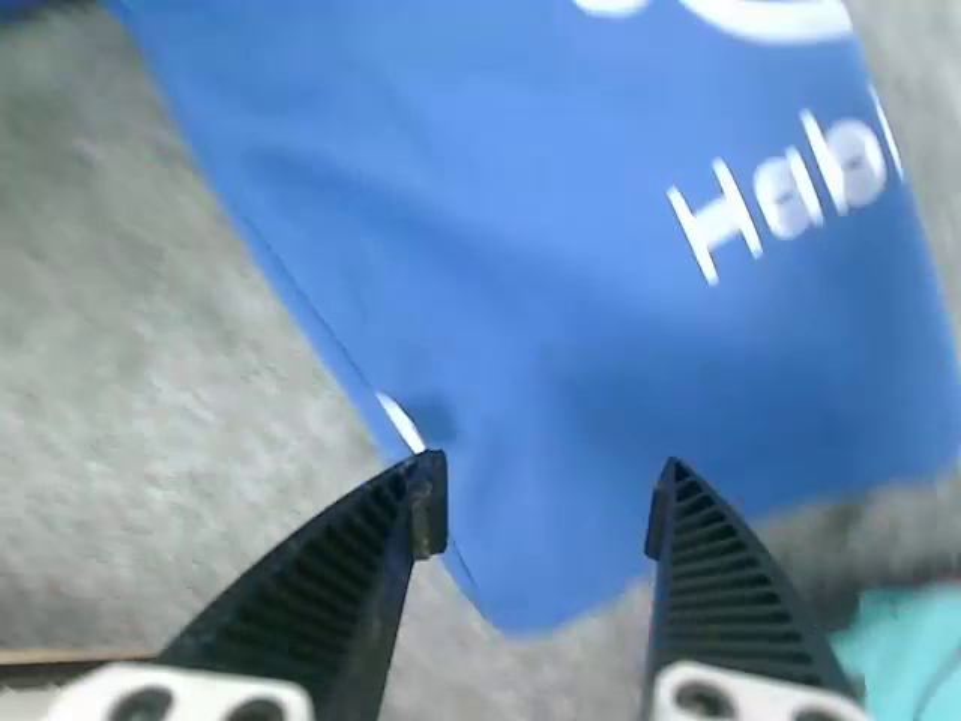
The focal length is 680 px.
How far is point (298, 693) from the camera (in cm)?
7.2
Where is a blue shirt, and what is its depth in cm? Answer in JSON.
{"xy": [572, 226], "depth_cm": 17.9}
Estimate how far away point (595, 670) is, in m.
0.230
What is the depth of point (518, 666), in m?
0.227
